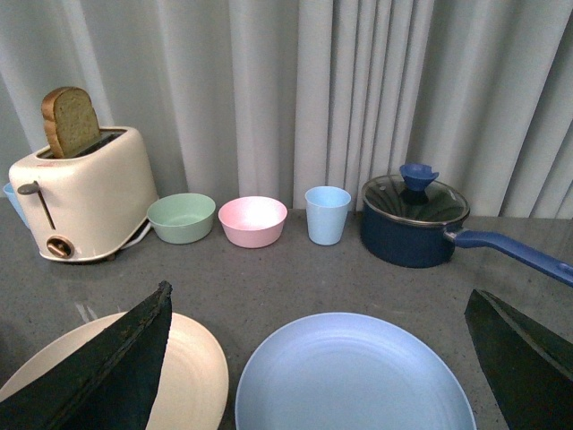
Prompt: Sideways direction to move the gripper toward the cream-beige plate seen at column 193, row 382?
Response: left

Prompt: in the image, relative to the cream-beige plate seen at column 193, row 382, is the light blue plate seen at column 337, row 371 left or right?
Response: right

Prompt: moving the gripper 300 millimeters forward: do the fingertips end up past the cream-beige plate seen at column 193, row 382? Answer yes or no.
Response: Yes.

